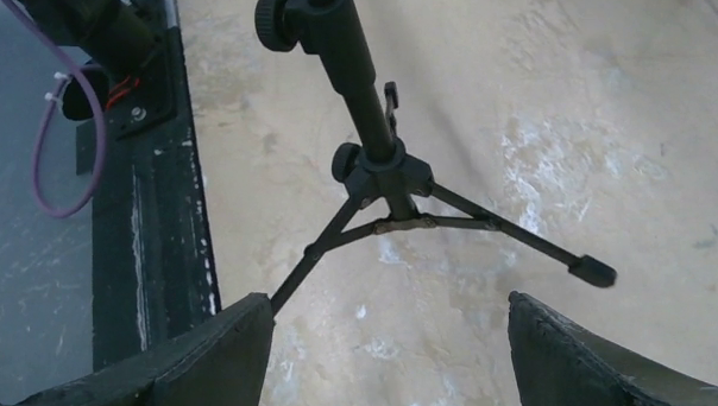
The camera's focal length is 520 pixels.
> Pixel (25,255) farther than pixel (133,296) by in cm? Leave out the unit.
6.7
> Next, the distance between pixel (101,152) and pixel (133,296). (in cm) Leave out the unit.
12.8
> I'm trying to figure out if pixel (219,75) or pixel (578,121) is closer to the camera. Which?
pixel (578,121)
> Can you estimate how far pixel (597,16) is from pixel (578,121) in cm? Leave out the unit.
10.1
